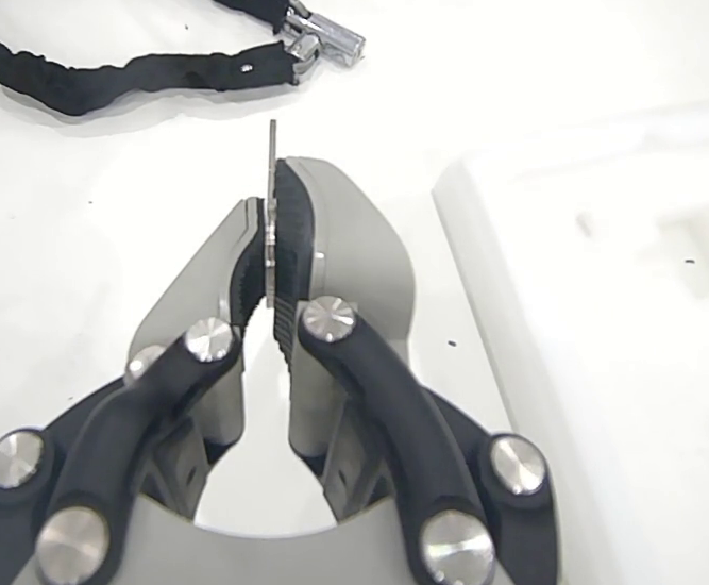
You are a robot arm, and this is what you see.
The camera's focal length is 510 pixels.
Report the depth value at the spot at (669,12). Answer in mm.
~337 mm

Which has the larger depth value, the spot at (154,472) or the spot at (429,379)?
the spot at (429,379)

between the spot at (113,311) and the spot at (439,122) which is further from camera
the spot at (439,122)

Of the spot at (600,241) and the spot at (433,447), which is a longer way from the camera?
the spot at (600,241)

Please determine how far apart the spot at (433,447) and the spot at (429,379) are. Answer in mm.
~181 mm

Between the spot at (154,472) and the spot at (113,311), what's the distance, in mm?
~186 mm

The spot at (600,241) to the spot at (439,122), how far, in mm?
~107 mm

